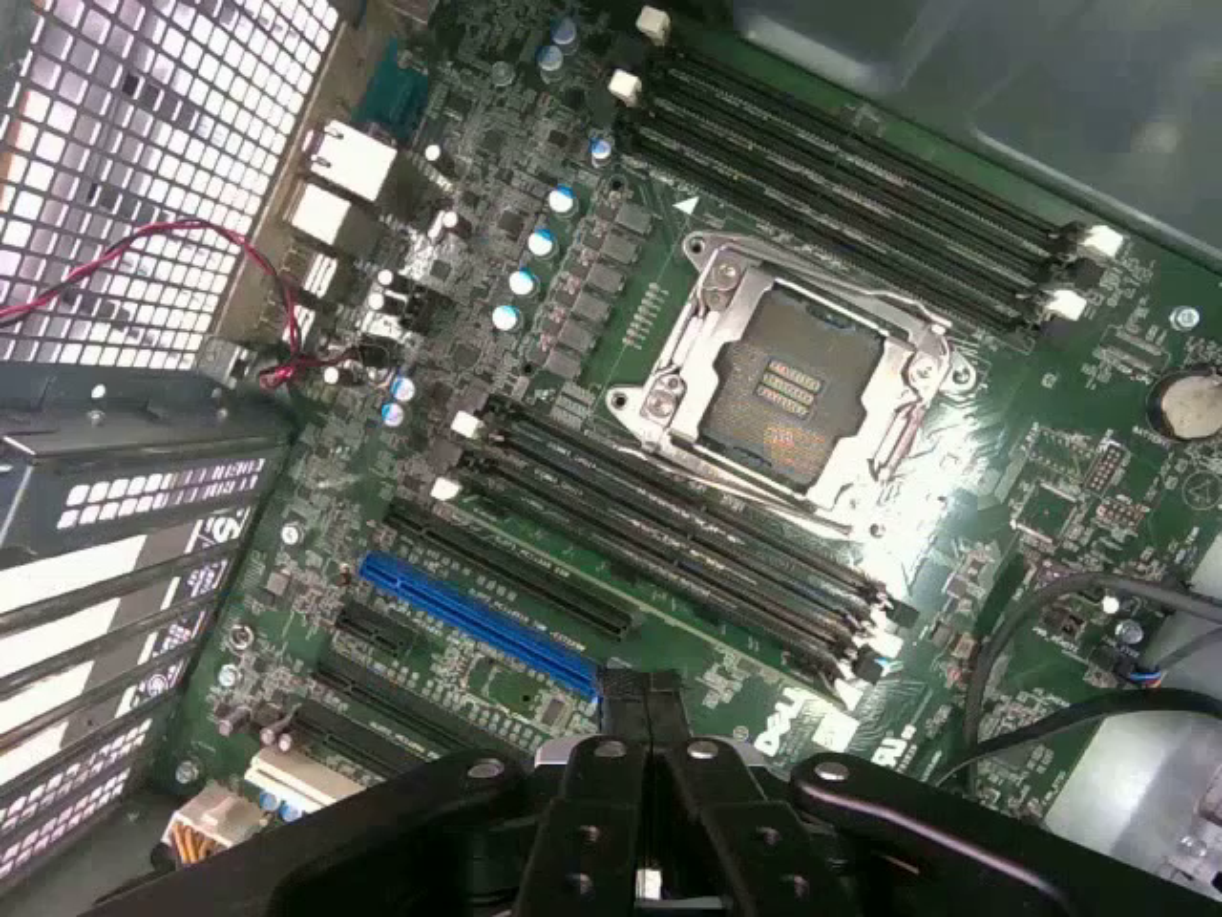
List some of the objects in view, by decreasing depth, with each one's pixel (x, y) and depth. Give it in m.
black PCIe slot: [380, 755], 0.324 m
black RAM slot: [356, 619], 0.323 m
black PCIe slot: [445, 732], 0.323 m
blue PCIe slot: [388, 574], 0.321 m
black PCIe slot: [589, 608], 0.316 m
black PCIe slot: [499, 490], 0.312 m
green computer motherboard: [564, 163], 0.309 m
black PCIe slot: [594, 509], 0.309 m
black PCIe slot: [703, 516], 0.307 m
black PCIe slot: [730, 551], 0.307 m
blue capacitor: [564, 33], 0.306 m
black PCIe slot: [697, 161], 0.301 m
black RAM slot: [711, 159], 0.301 m
black PCIe slot: [821, 172], 0.297 m
black PCIe slot: [930, 178], 0.293 m
black cable: [1163, 700], 0.289 m
black cable: [1161, 595], 0.286 m

